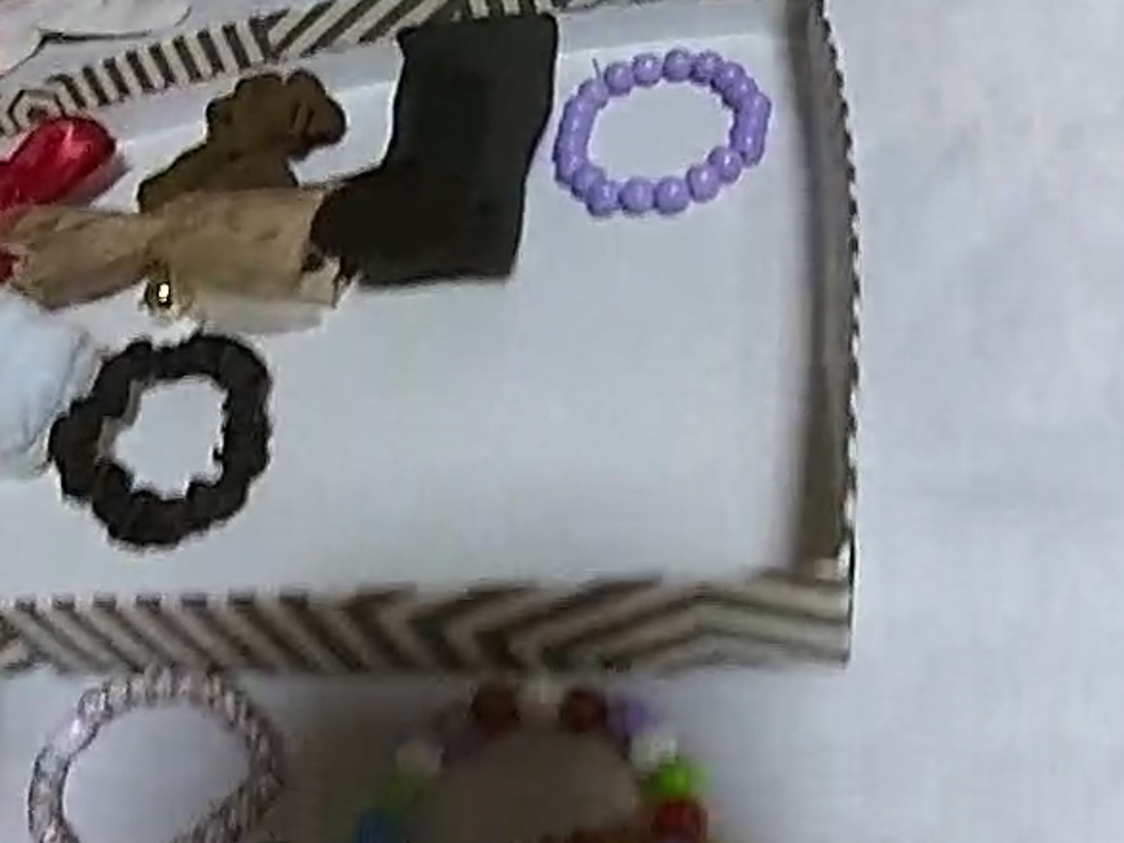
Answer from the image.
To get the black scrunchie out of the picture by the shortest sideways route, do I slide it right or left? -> left
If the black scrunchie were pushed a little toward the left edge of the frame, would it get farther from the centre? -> yes
